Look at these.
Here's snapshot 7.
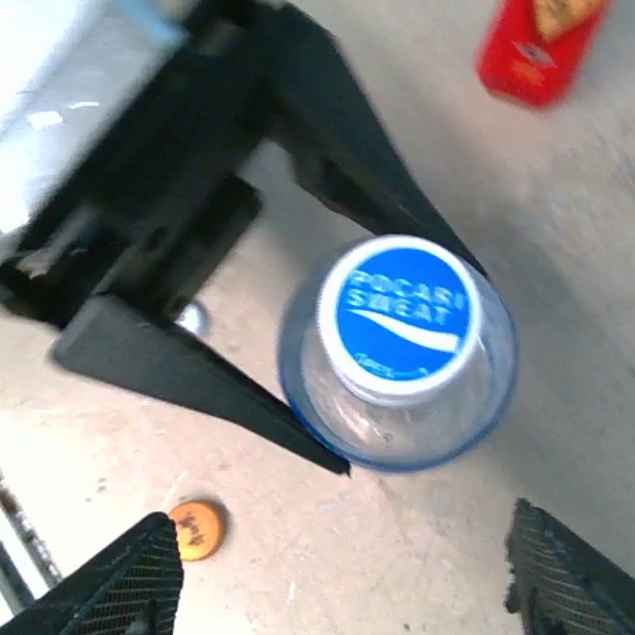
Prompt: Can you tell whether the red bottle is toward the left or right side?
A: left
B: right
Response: B: right

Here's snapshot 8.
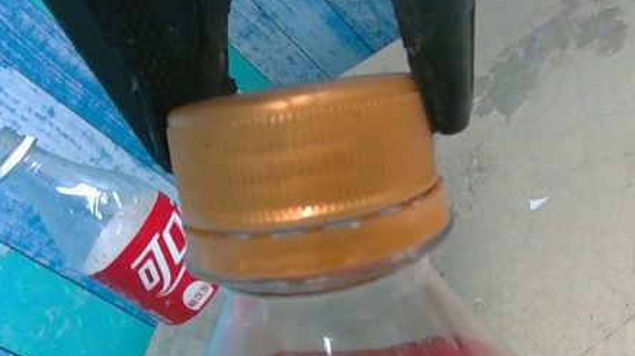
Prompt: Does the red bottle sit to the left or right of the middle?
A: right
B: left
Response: B: left

